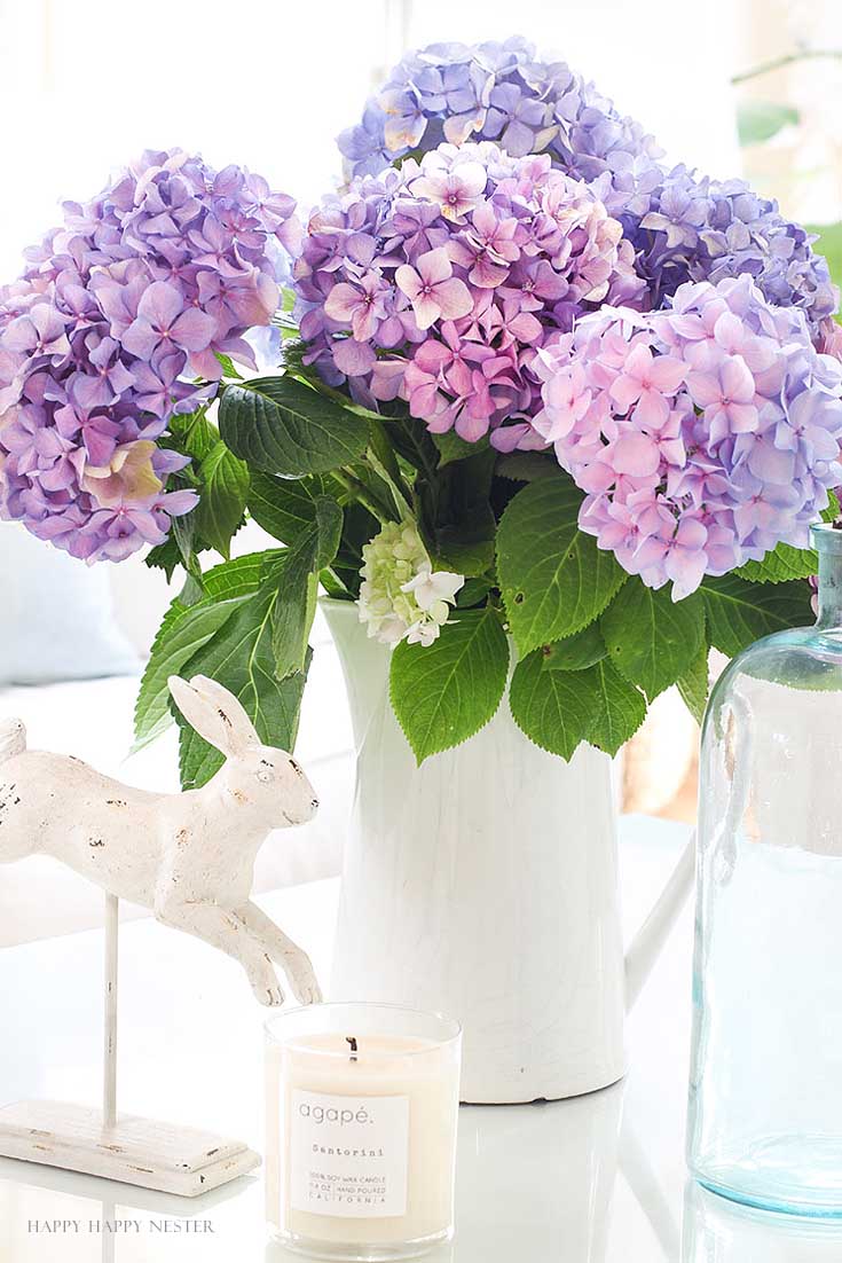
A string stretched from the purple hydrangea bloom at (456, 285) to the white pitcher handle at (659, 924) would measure 0.37 m.
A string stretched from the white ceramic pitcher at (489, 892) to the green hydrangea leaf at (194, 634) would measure 0.19 m.
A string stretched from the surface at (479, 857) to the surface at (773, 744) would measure 0.16 m.
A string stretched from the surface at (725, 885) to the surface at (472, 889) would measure 0.13 m.
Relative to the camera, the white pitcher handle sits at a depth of 1.30 m.
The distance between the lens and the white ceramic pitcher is 1.22 m.
